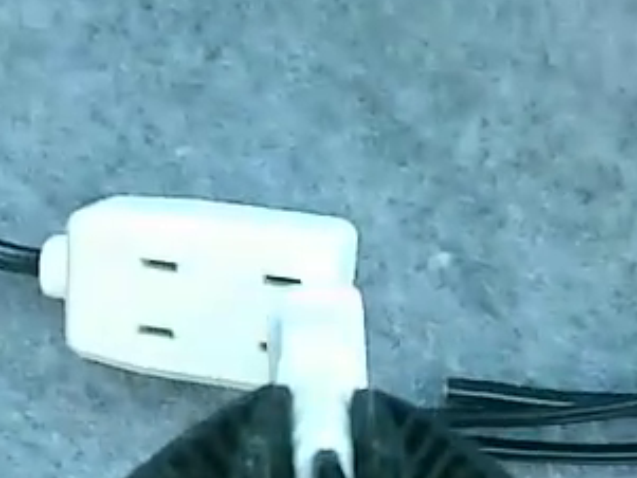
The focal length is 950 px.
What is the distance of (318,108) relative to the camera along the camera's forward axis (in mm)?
173

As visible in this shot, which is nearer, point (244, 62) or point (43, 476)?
point (244, 62)

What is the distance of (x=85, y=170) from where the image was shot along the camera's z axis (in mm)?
186

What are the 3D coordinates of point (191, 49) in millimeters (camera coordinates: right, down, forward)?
(-23, -35, 177)

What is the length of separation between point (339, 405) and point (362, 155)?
56 millimetres

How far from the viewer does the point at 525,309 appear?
0.171 metres

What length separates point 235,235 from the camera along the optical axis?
0.164m

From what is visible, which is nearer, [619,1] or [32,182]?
[619,1]

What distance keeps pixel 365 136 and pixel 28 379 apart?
86mm

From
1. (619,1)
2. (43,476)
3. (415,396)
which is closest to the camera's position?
(619,1)

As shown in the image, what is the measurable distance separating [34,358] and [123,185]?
0.041 m

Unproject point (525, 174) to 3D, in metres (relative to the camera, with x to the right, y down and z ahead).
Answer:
(0.037, -0.011, 0.166)

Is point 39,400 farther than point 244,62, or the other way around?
point 39,400

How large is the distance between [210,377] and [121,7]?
6.9 cm

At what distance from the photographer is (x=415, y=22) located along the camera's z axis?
0.166 metres

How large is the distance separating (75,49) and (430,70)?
0.067 m

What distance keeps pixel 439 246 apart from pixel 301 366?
4.5 cm

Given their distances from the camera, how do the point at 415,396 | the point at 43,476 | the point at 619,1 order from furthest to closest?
1. the point at 43,476
2. the point at 415,396
3. the point at 619,1

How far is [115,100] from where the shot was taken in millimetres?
182

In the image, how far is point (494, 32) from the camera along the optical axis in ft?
0.534

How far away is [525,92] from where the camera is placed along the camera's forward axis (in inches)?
6.44

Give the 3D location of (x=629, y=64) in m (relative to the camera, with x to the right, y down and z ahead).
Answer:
(0.053, -0.030, 0.158)

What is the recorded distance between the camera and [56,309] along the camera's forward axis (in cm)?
19.4
